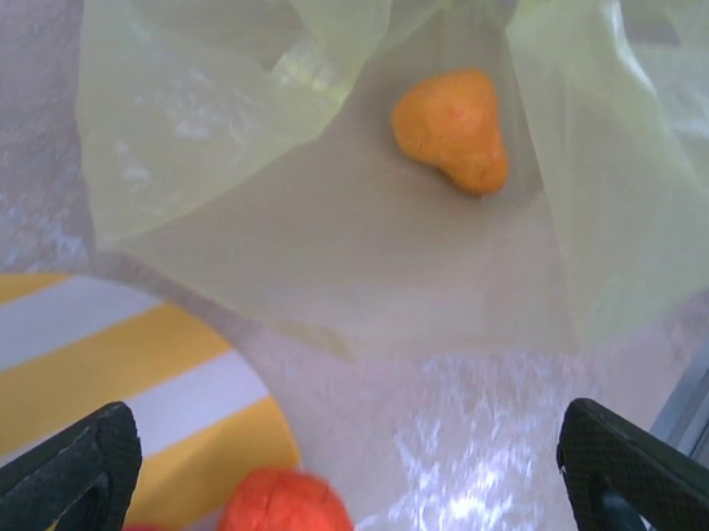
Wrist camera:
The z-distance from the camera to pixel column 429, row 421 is 28.0 cm.
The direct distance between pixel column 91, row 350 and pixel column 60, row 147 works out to 11.7 cm.
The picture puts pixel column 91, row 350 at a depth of 23.4 cm.
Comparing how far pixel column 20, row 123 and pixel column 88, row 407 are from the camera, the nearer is pixel column 88, row 407.
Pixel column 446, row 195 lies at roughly 33.4 cm from the camera.
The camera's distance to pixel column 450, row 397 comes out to 28.8 cm.
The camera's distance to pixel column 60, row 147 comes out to 26.9 cm.
